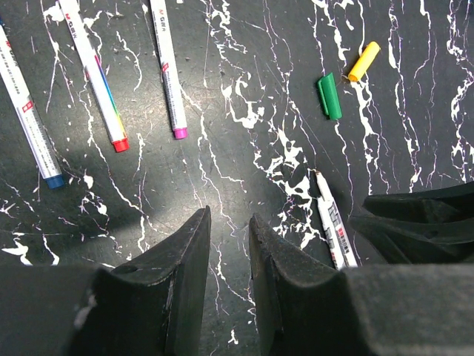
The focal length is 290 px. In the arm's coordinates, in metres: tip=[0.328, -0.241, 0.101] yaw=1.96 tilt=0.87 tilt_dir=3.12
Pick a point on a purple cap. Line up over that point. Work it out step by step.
Purple cap: at (180, 133)
Spot straight below the gripper: (182, 194)
Gap right in the image: about -0.003 m
Gap up in the image: about 0.047 m
Image right, in the arm's axes = (cos(yaw), sin(yaw)) = (cos(1.96), sin(1.96)) = (-0.379, 0.925)
Image up, in the arm's axes = (-sin(yaw), cos(yaw)) = (-0.925, -0.379)
Move = gap right * image right + gap up * image up = -0.003 * (-0.379, 0.925) + 0.047 * (-0.925, -0.379) = (-0.042, -0.021) m
Target = tip + move = (0.328, -0.241) + (-0.042, -0.021) = (0.286, -0.262) m
Distance to move = sqrt((-0.042)^2 + (-0.021)^2) = 0.047 m
Already lined up (within 0.02 m)? 0.047 >= 0.02, so no
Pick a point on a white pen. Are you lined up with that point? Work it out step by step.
White pen: at (167, 58)
Spot straight below the gripper: (182, 194)
Gap right in the image: about -0.013 m
Gap up in the image: about 0.098 m
Image right, in the arm's axes = (cos(yaw), sin(yaw)) = (cos(1.96), sin(1.96)) = (-0.379, 0.925)
Image up, in the arm's axes = (-sin(yaw), cos(yaw)) = (-0.925, -0.379)
Move = gap right * image right + gap up * image up = -0.013 * (-0.379, 0.925) + 0.098 * (-0.925, -0.379) = (-0.086, -0.049) m
Target = tip + move = (0.328, -0.241) + (-0.086, -0.049) = (0.242, -0.290) m
Distance to move = sqrt((-0.086)^2 + (-0.049)^2) = 0.099 m
Lined up (within 0.02 m)? 0.099 >= 0.02, so no
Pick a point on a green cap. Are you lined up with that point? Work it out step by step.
Green cap: at (326, 85)
Spot straight below the gripper: (182, 194)
Gap right in the image: about 0.131 m
Gap up in the image: about 0.092 m
Image right, in the arm's axes = (cos(yaw), sin(yaw)) = (cos(1.96), sin(1.96)) = (-0.379, 0.925)
Image up, in the arm's axes = (-sin(yaw), cos(yaw)) = (-0.925, -0.379)
Move = gap right * image right + gap up * image up = 0.131 * (-0.379, 0.925) + 0.092 * (-0.925, -0.379) = (-0.135, 0.086) m
Target = tip + move = (0.328, -0.241) + (-0.135, 0.086) = (0.193, -0.155) m
Distance to move = sqrt((-0.135)^2 + 0.086^2) = 0.160 m
Lined up (within 0.02 m)? 0.160 >= 0.02, so no
